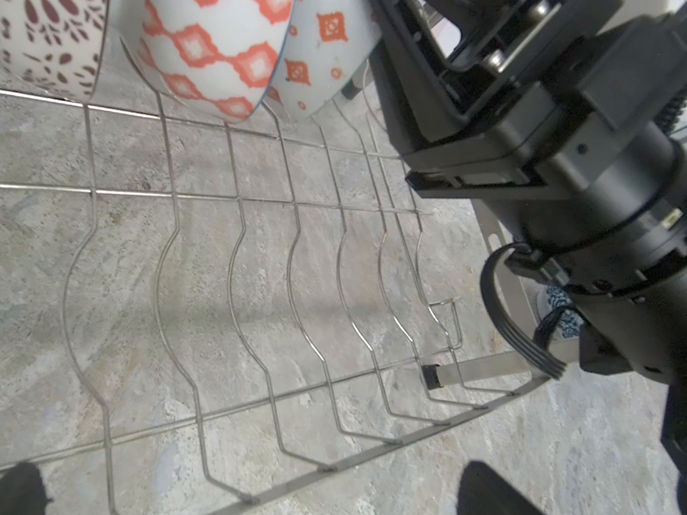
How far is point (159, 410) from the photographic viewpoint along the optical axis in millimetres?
191

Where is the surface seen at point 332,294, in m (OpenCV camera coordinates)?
(-0.010, 0.023, 0.293)

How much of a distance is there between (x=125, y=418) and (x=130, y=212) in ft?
0.312

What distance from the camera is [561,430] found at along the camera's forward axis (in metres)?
0.437

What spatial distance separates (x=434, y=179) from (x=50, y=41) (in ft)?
0.514

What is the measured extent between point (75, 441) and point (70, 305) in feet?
0.178

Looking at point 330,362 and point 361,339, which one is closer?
point 330,362

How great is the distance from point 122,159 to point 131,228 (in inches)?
1.51

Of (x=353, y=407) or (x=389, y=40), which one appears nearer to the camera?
(x=389, y=40)

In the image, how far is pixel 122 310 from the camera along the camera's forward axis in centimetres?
19.1

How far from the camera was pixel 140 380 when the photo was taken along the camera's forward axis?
0.188 m

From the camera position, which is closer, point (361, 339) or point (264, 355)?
point (264, 355)

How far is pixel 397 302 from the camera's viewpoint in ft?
1.105

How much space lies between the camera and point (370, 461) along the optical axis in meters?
0.273

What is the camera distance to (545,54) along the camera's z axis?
15.6cm

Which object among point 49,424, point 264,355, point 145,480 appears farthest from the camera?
point 264,355

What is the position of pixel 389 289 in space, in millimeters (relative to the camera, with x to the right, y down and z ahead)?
(30, 22, 335)

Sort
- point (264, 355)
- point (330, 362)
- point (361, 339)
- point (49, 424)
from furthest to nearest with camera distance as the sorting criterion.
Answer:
point (361, 339), point (330, 362), point (264, 355), point (49, 424)

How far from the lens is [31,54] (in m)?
0.111

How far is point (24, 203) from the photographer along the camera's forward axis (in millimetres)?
172

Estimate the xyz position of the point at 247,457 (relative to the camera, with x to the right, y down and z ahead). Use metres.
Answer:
(-0.050, 0.094, 0.216)

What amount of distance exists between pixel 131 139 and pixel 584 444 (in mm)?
462

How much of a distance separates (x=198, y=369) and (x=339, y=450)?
9.8 centimetres
